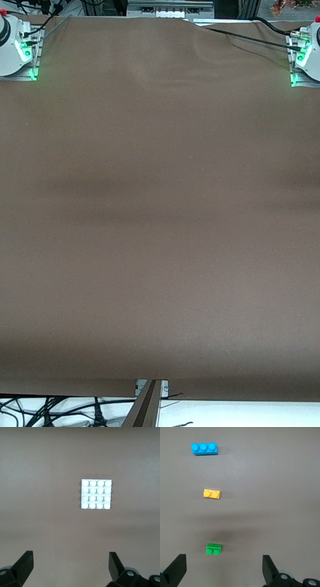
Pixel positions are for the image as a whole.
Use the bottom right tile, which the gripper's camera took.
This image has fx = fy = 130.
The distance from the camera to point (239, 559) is 0.61 m.
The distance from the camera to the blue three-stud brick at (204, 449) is 0.48 m.
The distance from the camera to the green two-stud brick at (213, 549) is 0.54 m.
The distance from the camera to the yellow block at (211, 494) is 0.51 m.
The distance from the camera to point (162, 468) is 0.52 m.
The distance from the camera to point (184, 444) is 0.51 m.
